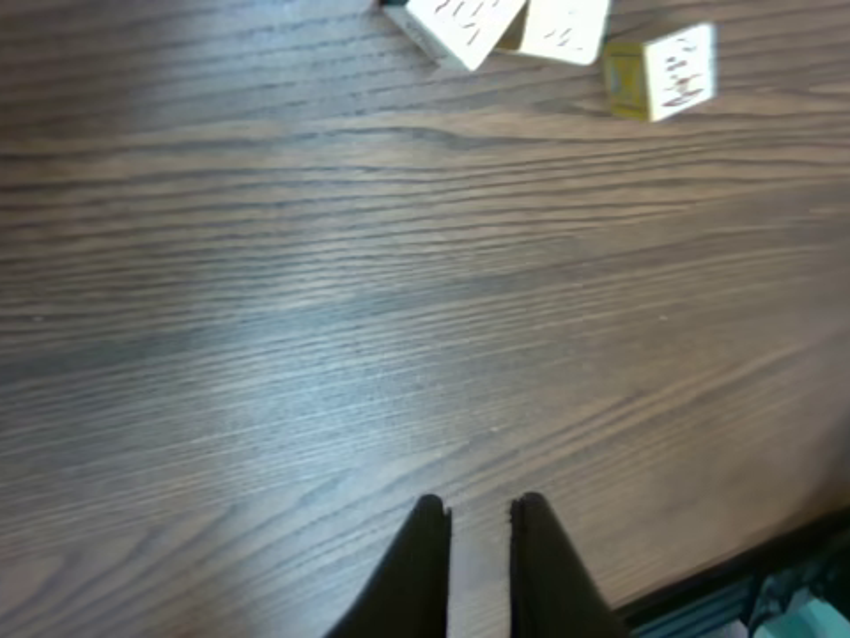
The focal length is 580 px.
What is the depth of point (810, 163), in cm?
31.8
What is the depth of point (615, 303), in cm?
30.3
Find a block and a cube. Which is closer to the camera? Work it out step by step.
Block: at (659, 73), depth: about 21.9 cm
Cube: at (558, 29), depth: about 19.6 cm
Comparison: 19.6 < 21.9
Closer: cube
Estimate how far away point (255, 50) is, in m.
0.189
